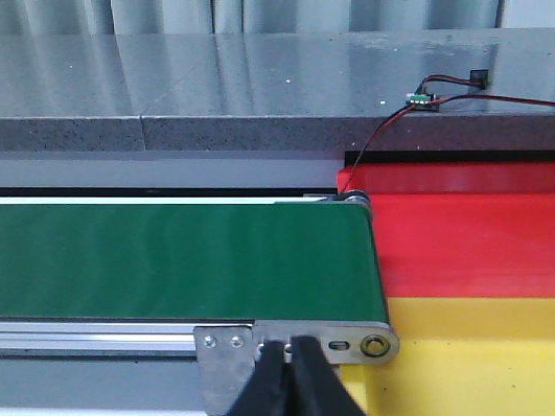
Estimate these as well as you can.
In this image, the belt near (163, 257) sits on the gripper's left.
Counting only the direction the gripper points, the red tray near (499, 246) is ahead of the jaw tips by 34 centimeters.
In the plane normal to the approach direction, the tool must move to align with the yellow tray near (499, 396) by 13 centimeters to the right and 13 centimeters down.
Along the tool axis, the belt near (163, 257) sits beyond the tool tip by 23 centimeters.
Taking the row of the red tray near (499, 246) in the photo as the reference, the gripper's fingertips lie below it.
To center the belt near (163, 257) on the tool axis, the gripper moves 9 centimeters to the left and 6 centimeters down.
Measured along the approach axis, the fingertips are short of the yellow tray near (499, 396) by 16 centimeters.
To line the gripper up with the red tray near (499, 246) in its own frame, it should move 19 centimeters to the right and 10 centimeters down.
